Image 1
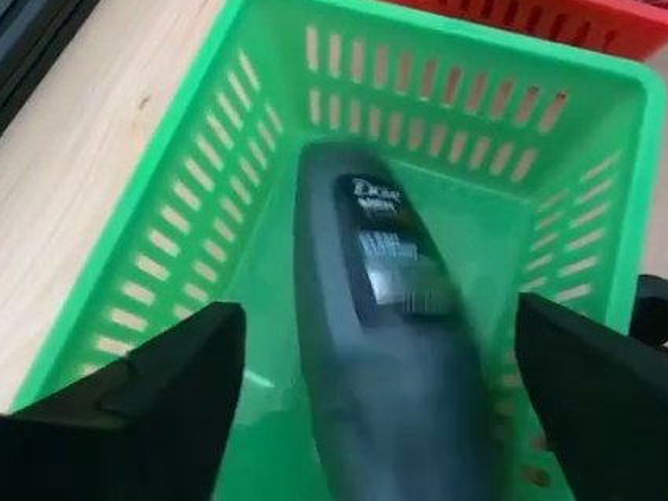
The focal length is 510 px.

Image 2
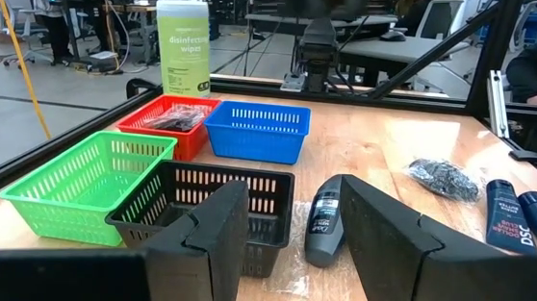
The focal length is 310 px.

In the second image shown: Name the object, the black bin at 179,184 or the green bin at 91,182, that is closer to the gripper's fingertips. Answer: the black bin
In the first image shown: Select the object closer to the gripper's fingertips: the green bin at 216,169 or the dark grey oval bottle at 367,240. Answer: the dark grey oval bottle
